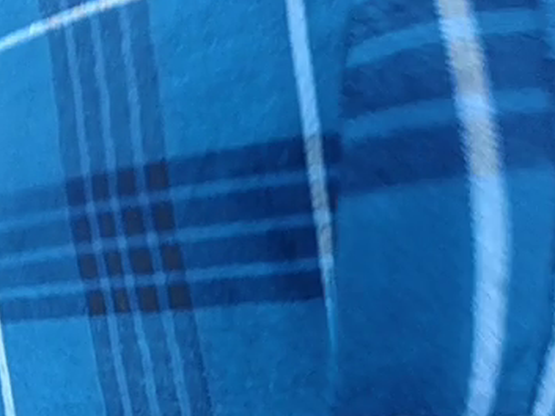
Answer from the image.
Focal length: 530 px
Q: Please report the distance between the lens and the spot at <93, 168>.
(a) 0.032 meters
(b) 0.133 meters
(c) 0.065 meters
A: b
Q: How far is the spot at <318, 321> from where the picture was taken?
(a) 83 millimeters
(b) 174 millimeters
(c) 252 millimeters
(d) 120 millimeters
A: d
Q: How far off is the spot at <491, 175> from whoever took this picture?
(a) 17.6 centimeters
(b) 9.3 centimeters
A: b
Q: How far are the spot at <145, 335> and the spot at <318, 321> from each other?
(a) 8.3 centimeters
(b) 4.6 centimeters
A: b
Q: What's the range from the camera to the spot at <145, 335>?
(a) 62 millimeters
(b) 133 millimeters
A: b
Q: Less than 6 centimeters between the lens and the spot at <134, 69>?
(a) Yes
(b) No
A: b
